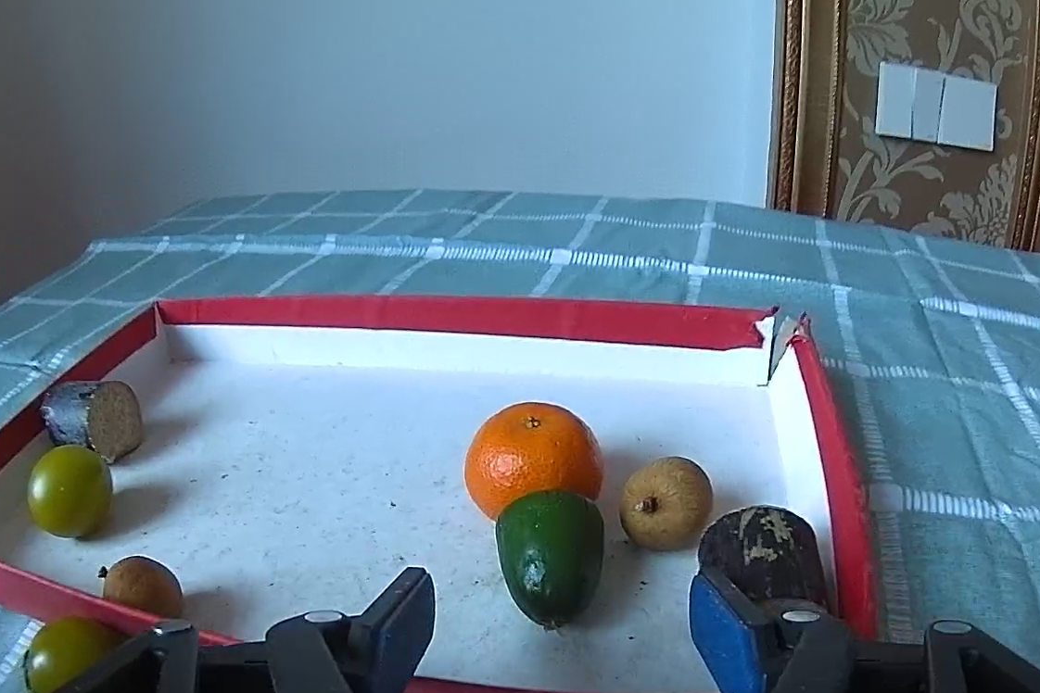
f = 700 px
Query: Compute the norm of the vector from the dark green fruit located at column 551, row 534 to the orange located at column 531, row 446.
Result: 1.3 inches
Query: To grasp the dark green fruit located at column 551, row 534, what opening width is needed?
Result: 1.1 inches
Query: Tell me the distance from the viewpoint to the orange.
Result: 8.4 inches
